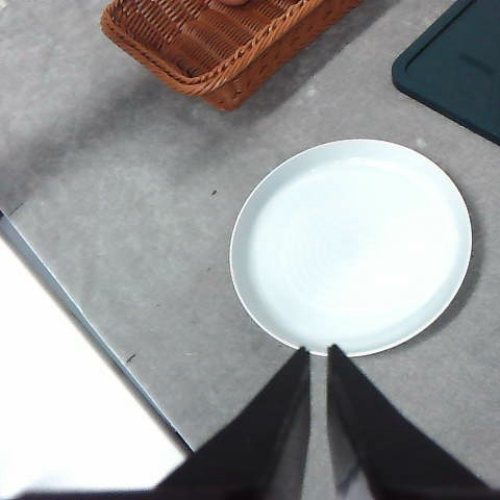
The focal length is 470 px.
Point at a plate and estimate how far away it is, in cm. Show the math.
Location: (351, 244)
Opposite edges: (230, 247), (470, 247)
Apparent span = 470 - 230 = 240 px
Actual span ~ 18.3 cm
Depth = focal length * actual span / apparent span = 470 * 18.3 / 240 = 35.8 cm
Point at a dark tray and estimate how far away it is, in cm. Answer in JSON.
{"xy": [461, 68], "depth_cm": 42.2}
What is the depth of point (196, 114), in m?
0.48
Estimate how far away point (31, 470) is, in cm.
34.8
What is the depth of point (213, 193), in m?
0.43
